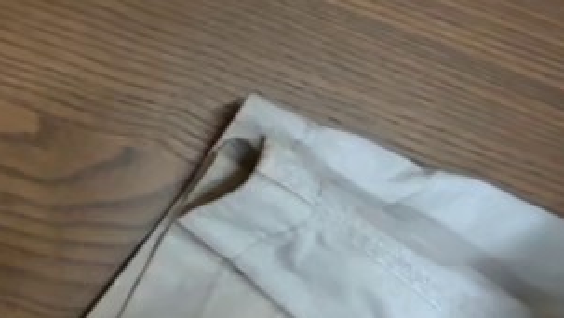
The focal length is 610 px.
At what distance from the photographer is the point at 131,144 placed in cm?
24.5

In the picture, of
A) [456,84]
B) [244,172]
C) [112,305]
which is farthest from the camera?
[456,84]

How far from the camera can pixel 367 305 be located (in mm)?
259

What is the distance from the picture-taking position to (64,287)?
0.229 meters

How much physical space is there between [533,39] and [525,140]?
0.159 ft

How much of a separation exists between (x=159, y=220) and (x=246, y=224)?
0.119 feet

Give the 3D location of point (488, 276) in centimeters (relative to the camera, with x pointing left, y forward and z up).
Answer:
(-8.9, 27.6, -5.2)

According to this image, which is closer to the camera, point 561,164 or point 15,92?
point 15,92

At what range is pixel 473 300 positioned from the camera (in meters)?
0.272

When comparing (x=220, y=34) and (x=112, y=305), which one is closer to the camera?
(x=112, y=305)

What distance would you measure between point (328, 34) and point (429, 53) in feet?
0.156

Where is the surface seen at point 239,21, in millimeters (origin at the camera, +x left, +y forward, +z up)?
(19, 265, 59)

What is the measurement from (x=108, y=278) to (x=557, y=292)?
19.7 centimetres

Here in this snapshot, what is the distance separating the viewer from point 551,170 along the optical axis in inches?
11.50

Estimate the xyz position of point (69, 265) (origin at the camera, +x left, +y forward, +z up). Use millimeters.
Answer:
(85, 231, -42)

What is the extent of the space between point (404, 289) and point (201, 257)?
0.088 meters

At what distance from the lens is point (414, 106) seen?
0.917 feet

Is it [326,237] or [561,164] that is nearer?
[326,237]

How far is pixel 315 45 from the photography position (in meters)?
0.272

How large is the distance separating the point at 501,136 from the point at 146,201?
16.3 cm

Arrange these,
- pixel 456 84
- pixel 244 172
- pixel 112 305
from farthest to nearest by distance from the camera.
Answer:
pixel 456 84 > pixel 244 172 > pixel 112 305

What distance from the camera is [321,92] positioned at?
0.269 meters

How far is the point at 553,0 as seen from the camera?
30.7 cm
